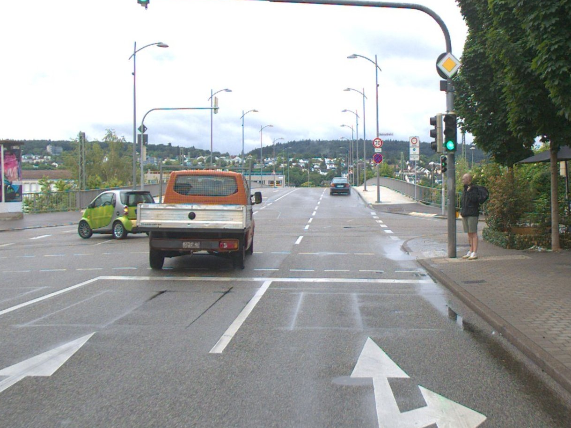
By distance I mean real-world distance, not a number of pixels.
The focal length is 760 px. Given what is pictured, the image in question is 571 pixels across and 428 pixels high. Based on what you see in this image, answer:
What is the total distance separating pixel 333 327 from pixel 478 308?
2316 millimetres

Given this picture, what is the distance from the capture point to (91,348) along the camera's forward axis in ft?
25.1

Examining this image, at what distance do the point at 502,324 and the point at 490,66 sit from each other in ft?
46.4

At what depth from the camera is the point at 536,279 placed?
472 inches

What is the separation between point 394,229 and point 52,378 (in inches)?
914

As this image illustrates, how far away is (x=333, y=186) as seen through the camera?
60.7 m

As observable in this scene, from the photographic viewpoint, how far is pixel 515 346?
7466 millimetres

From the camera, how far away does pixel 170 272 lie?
573 inches

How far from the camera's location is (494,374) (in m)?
6.49

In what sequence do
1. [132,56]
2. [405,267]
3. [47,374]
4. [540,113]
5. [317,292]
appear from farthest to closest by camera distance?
[132,56] → [540,113] → [405,267] → [317,292] → [47,374]

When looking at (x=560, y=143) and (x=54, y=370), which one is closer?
(x=54, y=370)

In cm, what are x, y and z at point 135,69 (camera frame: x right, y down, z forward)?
(-806, -742, 4151)

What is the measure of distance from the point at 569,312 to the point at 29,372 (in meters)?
5.96

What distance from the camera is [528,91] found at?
661 inches

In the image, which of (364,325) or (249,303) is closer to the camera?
(364,325)

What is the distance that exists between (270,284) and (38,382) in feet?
21.9

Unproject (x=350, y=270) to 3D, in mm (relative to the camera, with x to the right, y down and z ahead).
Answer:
(1294, 1069, 15111)

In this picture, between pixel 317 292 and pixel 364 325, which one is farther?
pixel 317 292

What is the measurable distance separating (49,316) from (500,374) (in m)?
5.63

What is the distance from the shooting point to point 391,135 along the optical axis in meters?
45.7

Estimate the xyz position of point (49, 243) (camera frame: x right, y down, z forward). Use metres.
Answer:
(-7.29, 0.88, 24.33)

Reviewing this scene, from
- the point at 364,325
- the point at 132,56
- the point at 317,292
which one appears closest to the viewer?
the point at 364,325

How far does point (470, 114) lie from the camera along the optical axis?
73.0ft
